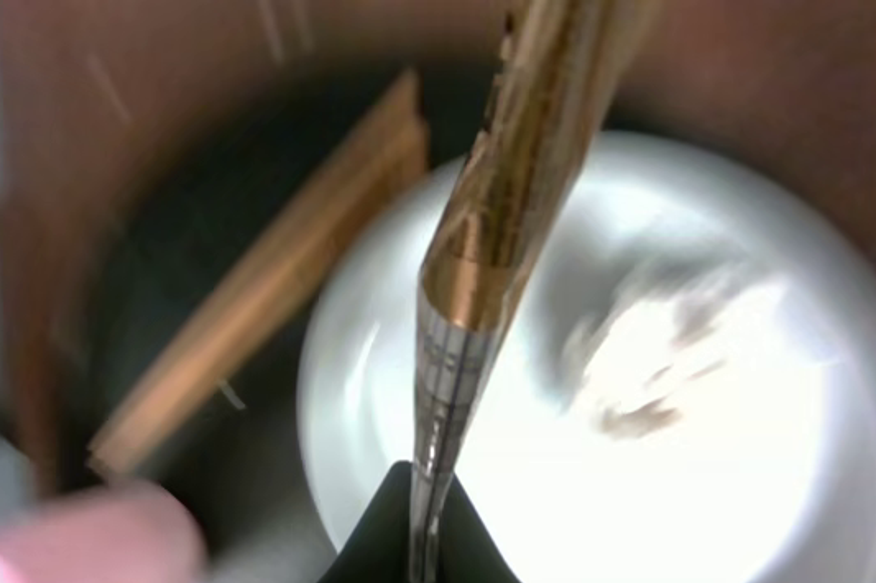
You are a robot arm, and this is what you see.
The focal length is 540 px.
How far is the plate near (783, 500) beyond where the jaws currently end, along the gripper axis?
Something like 4.3 cm.
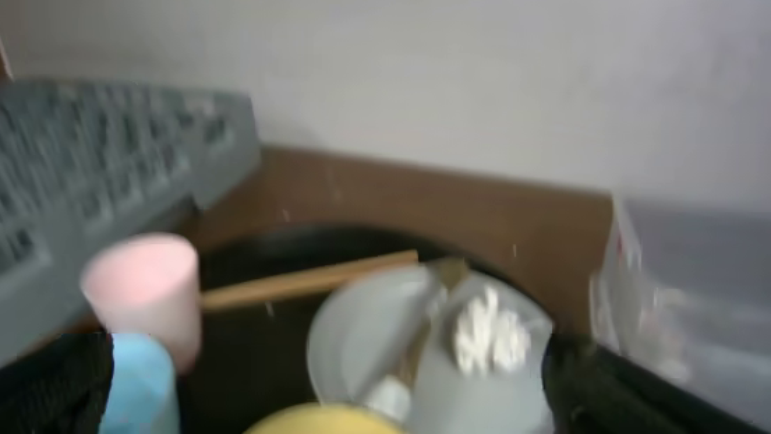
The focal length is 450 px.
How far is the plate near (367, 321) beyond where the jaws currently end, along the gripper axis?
Something like 22.3 cm.
